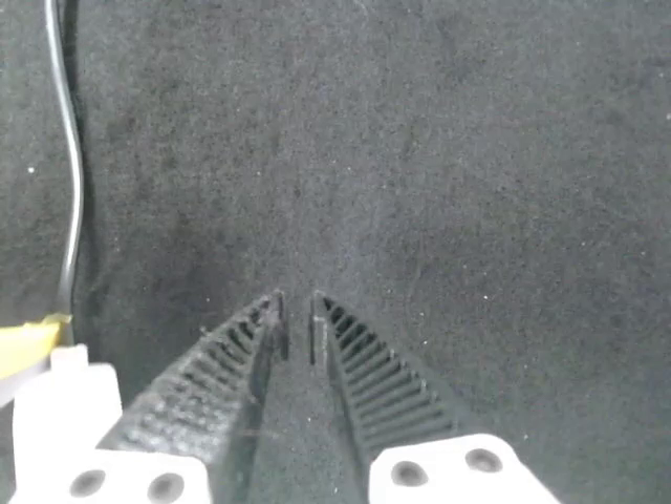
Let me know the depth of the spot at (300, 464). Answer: 16 centimeters
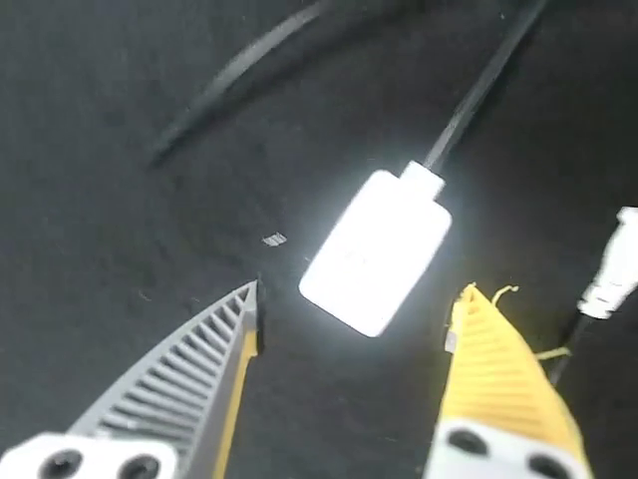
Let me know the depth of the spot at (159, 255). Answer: 18 centimeters
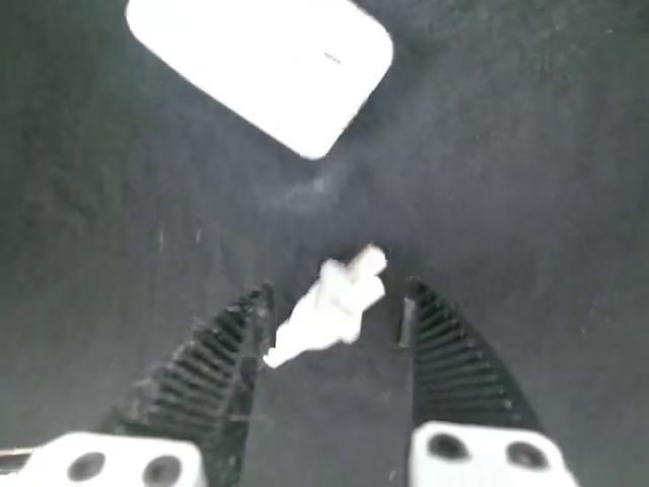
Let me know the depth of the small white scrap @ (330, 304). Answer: 13 centimeters
